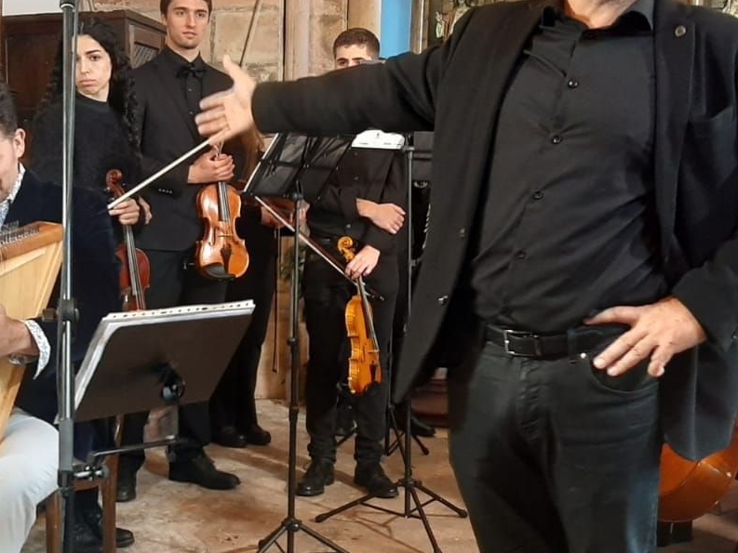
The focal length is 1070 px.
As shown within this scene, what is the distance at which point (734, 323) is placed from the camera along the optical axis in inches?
68.3

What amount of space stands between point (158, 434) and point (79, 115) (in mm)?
1807

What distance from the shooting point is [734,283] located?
1714mm

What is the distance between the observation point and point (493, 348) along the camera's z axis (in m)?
1.94

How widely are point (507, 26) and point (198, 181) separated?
227 cm

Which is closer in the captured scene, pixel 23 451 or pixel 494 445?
pixel 494 445

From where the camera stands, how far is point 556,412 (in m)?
1.86

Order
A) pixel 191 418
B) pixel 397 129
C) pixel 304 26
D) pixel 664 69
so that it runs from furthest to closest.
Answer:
1. pixel 304 26
2. pixel 191 418
3. pixel 397 129
4. pixel 664 69

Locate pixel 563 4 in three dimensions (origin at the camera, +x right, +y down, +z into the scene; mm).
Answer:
(341, -483, 1913)

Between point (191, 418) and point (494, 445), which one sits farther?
point (191, 418)

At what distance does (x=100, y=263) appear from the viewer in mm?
2694

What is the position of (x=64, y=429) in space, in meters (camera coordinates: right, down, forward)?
(-0.52, 0.26, 1.77)

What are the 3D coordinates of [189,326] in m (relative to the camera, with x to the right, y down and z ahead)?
(-0.41, 0.12, 2.43)

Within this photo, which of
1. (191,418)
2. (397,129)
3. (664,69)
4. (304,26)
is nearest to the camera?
(664,69)

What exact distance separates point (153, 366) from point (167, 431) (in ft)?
9.05

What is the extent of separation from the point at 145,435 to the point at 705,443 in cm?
342

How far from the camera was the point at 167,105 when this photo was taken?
4268 mm

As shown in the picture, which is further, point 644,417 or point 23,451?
point 23,451

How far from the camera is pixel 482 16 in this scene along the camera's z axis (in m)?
2.01

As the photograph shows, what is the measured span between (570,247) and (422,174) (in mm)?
3118

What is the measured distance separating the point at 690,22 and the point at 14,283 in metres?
1.44

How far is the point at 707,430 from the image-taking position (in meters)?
1.86

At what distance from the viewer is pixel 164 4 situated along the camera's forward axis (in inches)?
170
